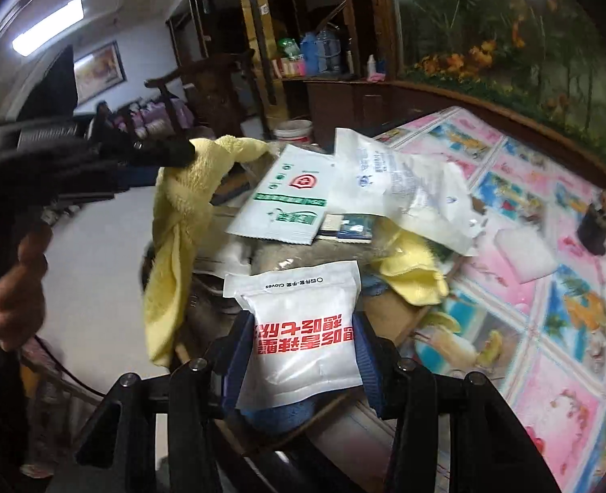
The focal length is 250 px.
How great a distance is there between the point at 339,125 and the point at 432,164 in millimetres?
1509

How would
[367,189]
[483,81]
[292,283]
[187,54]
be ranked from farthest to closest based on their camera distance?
[187,54]
[483,81]
[367,189]
[292,283]

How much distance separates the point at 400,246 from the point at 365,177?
0.06 metres

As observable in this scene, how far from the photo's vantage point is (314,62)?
1.37 meters

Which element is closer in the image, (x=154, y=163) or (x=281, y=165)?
(x=154, y=163)

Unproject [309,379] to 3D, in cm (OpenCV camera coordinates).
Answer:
(0.3, 6.1, 10.3)

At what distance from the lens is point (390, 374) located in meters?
0.07

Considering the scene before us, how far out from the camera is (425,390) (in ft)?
0.20

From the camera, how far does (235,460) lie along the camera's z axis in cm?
11.9

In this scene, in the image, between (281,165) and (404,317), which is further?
(281,165)

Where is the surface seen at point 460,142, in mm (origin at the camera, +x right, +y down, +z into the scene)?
(326, -218, 410)

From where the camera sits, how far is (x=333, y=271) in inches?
5.37

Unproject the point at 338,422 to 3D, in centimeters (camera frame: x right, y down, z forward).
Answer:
(2.4, 11.5, 13.3)

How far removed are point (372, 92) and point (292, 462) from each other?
5.356ft

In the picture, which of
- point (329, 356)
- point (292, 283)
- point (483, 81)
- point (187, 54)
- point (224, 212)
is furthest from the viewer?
point (187, 54)

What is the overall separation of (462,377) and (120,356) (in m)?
1.35

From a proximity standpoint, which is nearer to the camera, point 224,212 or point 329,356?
point 329,356

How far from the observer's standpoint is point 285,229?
0.541ft

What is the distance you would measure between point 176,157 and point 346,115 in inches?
61.18

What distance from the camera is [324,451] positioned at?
120 mm

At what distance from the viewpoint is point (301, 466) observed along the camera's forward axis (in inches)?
4.43

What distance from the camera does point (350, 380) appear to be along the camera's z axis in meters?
0.10

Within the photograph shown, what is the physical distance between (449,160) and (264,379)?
42.8 centimetres
